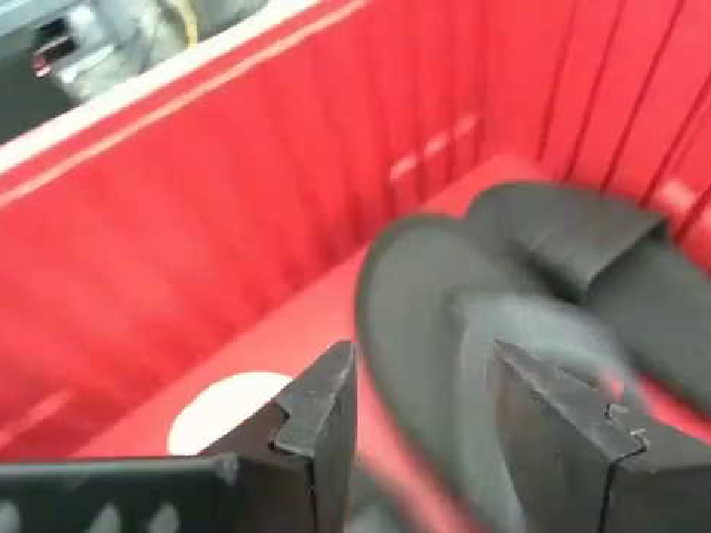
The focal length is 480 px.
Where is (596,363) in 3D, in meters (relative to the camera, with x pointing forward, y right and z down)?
(0.193, 0.100, 0.040)

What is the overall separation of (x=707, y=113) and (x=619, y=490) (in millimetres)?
291

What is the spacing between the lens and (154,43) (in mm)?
2378

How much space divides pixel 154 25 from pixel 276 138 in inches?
103.57

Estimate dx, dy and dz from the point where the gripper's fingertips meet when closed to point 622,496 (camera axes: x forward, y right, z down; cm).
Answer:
(-5.4, 1.6, 0.7)

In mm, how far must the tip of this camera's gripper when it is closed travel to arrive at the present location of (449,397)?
133

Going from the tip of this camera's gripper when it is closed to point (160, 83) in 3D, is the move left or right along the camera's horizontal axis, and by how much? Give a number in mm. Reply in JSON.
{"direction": "left", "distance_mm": 104}

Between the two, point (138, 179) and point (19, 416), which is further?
point (19, 416)

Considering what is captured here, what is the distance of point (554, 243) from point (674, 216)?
0.089m

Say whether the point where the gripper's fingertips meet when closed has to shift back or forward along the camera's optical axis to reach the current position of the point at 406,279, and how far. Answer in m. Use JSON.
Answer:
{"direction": "forward", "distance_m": 0.152}

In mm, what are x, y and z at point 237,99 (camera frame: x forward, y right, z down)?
(243, -59, -83)

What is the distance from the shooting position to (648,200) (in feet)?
1.068

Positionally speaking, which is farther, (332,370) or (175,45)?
(175,45)

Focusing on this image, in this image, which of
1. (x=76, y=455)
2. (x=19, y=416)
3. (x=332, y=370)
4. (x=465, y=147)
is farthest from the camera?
(x=465, y=147)

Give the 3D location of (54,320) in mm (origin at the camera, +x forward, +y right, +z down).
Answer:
(260, -160, 29)

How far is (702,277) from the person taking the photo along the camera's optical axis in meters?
0.307

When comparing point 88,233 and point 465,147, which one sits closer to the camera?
point 88,233

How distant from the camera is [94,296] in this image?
266 mm

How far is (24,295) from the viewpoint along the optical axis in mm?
240

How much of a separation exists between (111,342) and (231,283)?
0.080 metres

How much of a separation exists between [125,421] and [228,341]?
3.53 inches

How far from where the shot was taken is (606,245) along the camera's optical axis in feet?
0.960

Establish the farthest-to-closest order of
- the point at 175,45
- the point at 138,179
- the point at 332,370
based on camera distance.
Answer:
the point at 175,45
the point at 138,179
the point at 332,370

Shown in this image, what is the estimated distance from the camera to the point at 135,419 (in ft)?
1.139

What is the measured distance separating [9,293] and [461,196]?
0.320 metres

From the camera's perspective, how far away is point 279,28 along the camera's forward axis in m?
0.240

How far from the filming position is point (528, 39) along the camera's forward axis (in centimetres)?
32.2
